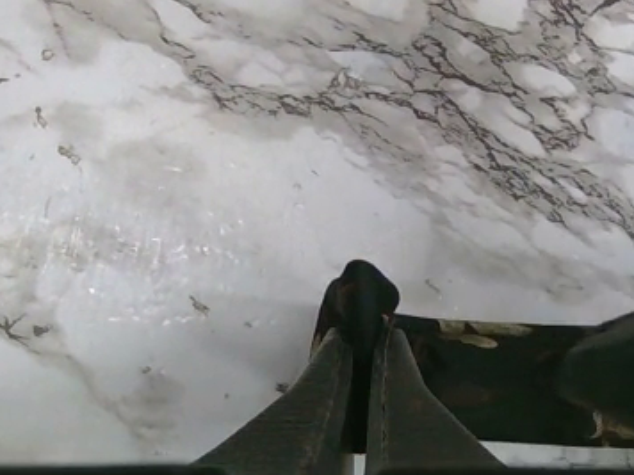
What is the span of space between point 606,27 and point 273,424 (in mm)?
207

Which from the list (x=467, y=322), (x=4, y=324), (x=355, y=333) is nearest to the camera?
(x=355, y=333)

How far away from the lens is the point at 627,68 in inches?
9.42

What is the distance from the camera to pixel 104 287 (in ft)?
0.647

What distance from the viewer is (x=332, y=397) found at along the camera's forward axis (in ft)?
0.341

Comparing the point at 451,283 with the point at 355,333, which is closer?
the point at 355,333

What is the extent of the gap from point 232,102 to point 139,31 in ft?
0.106

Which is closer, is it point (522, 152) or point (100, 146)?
point (100, 146)

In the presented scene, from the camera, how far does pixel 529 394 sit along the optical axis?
8.25 inches

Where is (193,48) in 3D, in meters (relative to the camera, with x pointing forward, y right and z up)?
(0.210, -0.035, 0.055)

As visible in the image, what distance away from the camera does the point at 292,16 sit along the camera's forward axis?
0.714 feet

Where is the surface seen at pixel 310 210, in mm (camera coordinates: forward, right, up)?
(211, -1, 8)

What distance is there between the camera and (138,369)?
19.6 cm

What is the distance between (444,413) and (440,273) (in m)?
0.123

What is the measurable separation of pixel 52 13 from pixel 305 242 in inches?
3.72

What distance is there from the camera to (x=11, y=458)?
0.188 metres

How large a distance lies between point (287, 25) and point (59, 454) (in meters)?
0.138

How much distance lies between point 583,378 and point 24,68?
0.167 metres

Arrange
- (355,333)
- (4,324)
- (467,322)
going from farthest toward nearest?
(467,322)
(4,324)
(355,333)

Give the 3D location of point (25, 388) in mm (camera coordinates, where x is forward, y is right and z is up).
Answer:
(190, -75, -40)

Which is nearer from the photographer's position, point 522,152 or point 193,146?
point 193,146

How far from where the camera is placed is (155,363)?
7.76 inches

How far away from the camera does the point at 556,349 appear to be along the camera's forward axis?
0.213 m
